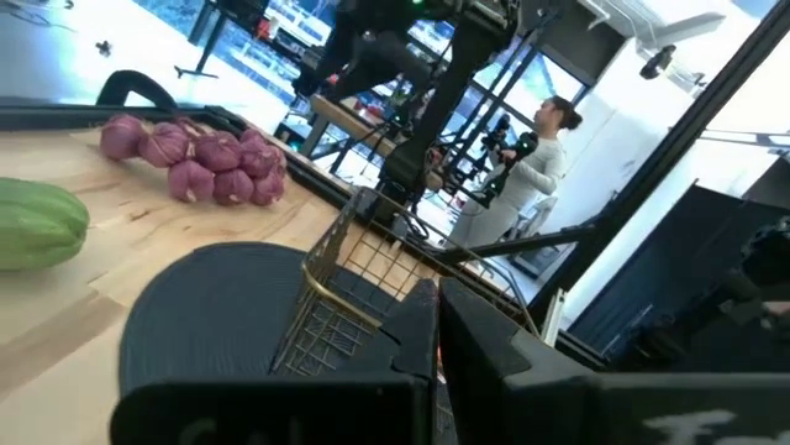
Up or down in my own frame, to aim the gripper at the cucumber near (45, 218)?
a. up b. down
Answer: b
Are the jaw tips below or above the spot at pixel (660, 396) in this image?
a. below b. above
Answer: b
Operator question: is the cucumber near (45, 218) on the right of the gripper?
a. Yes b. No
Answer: b
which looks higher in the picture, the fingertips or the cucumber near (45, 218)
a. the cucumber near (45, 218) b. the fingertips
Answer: a
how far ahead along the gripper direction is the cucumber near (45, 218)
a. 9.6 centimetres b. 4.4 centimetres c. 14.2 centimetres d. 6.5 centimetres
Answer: c
